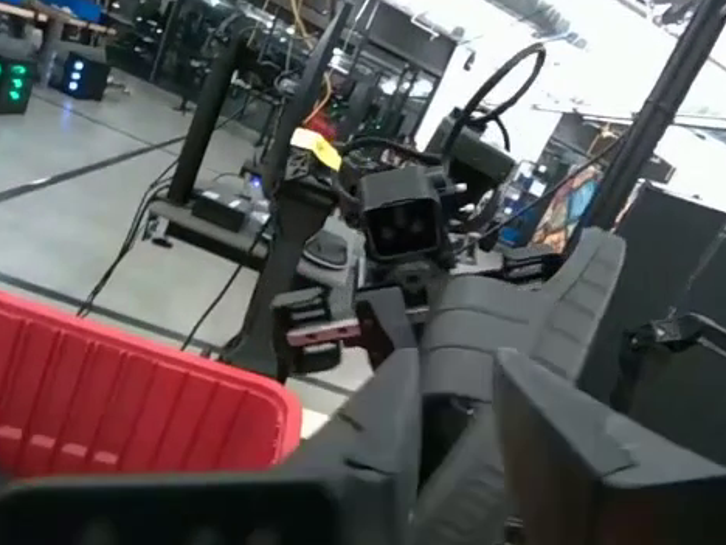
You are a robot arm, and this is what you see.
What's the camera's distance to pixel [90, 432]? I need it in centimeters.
Approximately 54.2 cm
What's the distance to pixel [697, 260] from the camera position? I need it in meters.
Approximately 2.856 m
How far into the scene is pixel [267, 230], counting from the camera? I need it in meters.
Approximately 1.201 m
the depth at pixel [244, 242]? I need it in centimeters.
Approximately 116.4 cm
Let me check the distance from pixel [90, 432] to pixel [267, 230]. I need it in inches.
Approximately 28.0 in
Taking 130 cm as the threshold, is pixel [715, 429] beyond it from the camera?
Yes
